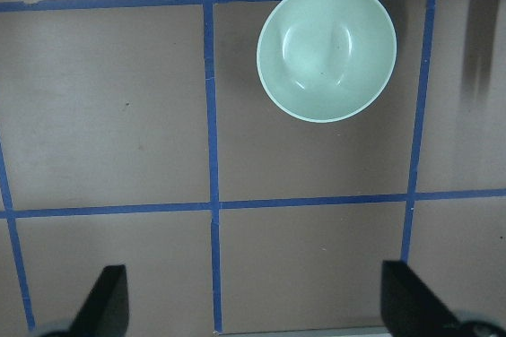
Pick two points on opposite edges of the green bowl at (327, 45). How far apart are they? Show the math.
Real size ≈ 13.5 cm
Edge pixels: (275, 103), (377, 1)
Size in the image = √((377 - 275)² + (103 - 1)²) = 144 px
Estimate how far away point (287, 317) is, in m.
0.553
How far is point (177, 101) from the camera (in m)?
0.467
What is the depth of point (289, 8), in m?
0.421
